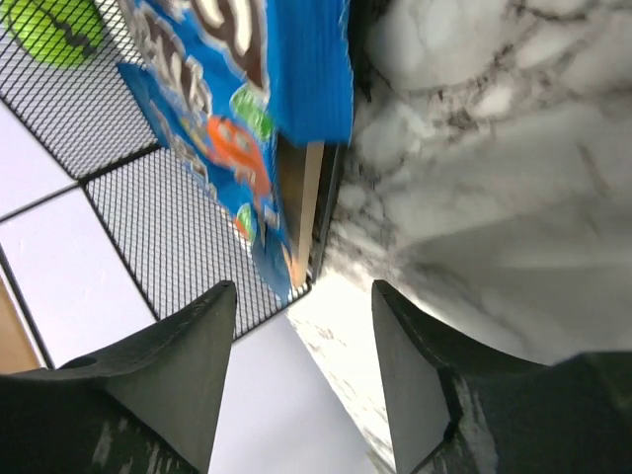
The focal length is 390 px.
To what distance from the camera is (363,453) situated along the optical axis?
1.762 feet

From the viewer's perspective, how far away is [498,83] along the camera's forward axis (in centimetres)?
7.4

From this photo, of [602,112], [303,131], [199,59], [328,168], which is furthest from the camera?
[328,168]

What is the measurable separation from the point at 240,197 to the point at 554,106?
0.386ft

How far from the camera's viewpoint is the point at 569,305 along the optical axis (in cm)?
8.9

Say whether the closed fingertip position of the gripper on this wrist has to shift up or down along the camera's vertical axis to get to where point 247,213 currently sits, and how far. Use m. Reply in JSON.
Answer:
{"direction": "up", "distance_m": 0.030}

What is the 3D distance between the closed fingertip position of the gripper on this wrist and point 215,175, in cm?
6.5

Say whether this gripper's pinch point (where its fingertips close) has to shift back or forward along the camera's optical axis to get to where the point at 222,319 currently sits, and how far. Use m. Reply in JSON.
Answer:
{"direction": "back", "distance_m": 0.022}

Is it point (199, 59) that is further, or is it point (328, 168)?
point (328, 168)

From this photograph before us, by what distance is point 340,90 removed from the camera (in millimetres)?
79

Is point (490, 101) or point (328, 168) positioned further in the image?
point (328, 168)

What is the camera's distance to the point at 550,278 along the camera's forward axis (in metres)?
0.09

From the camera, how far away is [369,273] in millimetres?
177

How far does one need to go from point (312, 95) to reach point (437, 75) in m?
0.03

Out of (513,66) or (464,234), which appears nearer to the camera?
(513,66)

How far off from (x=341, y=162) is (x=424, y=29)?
62mm

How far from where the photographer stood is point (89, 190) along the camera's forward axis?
27.5 cm

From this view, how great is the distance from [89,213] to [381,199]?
0.40m

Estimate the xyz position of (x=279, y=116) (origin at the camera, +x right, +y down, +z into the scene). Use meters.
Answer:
(-0.008, -0.026, 0.081)

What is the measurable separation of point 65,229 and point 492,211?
453mm

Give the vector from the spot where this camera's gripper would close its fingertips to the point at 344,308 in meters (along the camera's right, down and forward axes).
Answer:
(0.022, 0.024, 0.093)

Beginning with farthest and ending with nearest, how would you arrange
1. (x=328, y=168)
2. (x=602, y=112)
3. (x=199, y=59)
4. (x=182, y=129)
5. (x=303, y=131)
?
1. (x=182, y=129)
2. (x=328, y=168)
3. (x=199, y=59)
4. (x=303, y=131)
5. (x=602, y=112)

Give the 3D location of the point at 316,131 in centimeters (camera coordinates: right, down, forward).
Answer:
(0.0, -2.3, 8.5)

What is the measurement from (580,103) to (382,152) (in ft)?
0.19

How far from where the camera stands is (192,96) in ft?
0.41

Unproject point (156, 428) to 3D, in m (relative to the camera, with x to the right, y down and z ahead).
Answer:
(-0.032, 0.037, 0.076)

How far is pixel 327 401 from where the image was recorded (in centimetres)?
51.6
